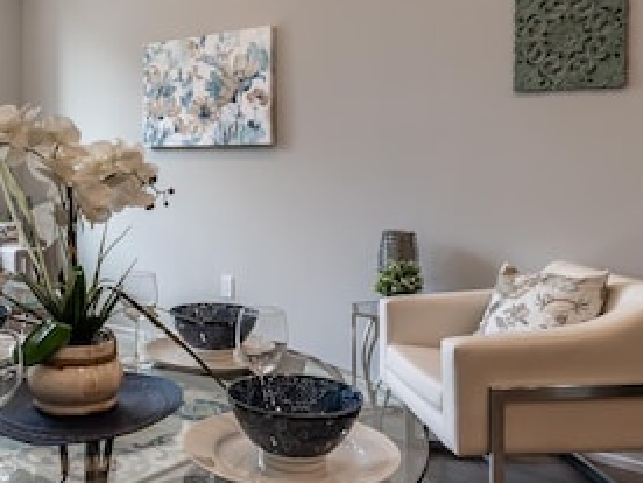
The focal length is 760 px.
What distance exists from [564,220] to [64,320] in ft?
7.52

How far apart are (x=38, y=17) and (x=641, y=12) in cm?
355

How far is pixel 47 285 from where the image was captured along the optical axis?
133 cm

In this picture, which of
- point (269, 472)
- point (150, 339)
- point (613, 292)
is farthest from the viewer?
point (613, 292)

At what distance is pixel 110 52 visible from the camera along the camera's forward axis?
4.41m

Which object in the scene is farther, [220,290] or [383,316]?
[220,290]

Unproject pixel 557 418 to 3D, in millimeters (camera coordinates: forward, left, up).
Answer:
(2481, -661, -510)

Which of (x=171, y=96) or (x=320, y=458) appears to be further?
(x=171, y=96)

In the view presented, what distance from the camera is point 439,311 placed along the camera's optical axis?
304 centimetres

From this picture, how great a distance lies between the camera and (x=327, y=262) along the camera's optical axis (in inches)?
146

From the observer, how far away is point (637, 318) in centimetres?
252

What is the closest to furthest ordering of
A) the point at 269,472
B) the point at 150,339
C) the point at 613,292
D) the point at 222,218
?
the point at 269,472, the point at 150,339, the point at 613,292, the point at 222,218

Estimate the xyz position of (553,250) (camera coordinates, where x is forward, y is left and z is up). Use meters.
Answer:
(3.19, -0.85, -0.02)

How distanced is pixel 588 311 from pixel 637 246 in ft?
1.53

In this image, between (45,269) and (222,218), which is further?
(222,218)

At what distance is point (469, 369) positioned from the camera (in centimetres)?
238

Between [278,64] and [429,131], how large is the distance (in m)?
0.86

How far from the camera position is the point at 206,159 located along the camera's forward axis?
13.4 feet

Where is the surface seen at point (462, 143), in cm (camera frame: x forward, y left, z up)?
(334, -56, 41)

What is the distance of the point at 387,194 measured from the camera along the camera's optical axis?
11.6ft

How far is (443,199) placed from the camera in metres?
3.39

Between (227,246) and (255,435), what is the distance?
2949mm

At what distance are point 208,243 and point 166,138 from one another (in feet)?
2.08
